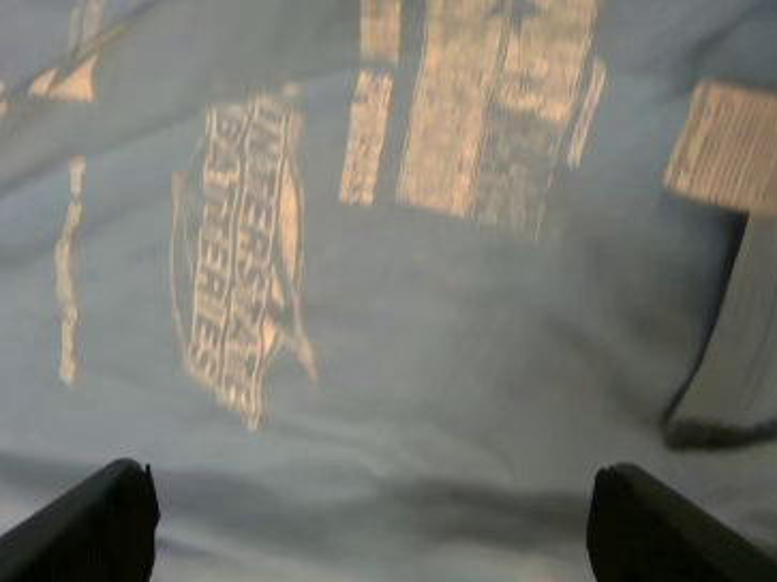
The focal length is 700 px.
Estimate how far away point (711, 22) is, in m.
0.195
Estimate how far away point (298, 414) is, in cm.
24.9
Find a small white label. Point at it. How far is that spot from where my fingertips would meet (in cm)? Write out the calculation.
Where the fingertips would meet: at (369, 500), depth: about 9.5 cm
Small white label: at (750, 163), depth: about 19.6 cm
Ahead = object depth - fingertip depth = 19.6 - 9.5 = 10.1 cm
Right of the fingertips: about 10.8 cm
Down from the fingertips: about -5.8 cm
Distance = sqrt(ahead^2 + right^2 + down^2) = sqrt(10.1^2 + 10.8^2 + (-5.8)^2) = 15.9 cm
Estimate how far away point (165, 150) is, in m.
0.257
